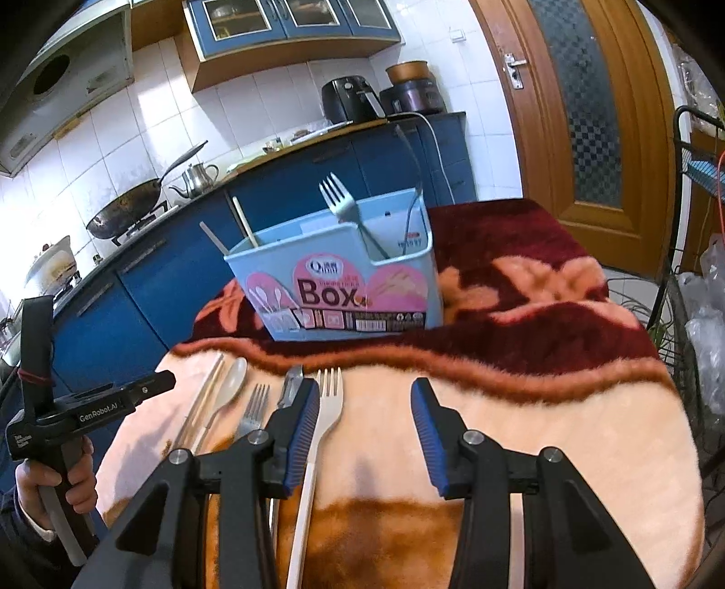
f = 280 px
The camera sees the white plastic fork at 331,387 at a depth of 21.1 cm.
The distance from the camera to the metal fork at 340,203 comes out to 24.3 cm.
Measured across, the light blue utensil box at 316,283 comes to 12.7 cm.
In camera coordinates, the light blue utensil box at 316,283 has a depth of 22.9 cm.
